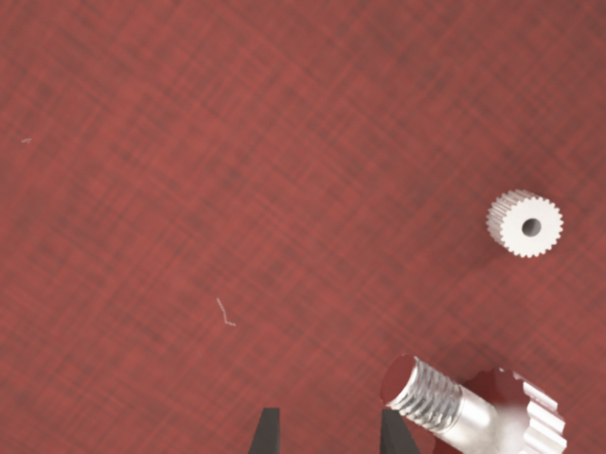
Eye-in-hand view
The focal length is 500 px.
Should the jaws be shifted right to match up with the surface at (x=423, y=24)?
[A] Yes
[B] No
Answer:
A
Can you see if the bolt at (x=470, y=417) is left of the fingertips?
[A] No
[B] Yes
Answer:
A
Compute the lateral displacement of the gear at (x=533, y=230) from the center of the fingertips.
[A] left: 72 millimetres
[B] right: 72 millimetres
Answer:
B
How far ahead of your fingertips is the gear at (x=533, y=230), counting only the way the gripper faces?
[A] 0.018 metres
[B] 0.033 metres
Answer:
B
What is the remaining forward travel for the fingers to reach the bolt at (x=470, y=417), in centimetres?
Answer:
1.2 centimetres
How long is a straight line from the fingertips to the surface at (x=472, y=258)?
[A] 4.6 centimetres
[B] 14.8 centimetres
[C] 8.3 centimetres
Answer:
C
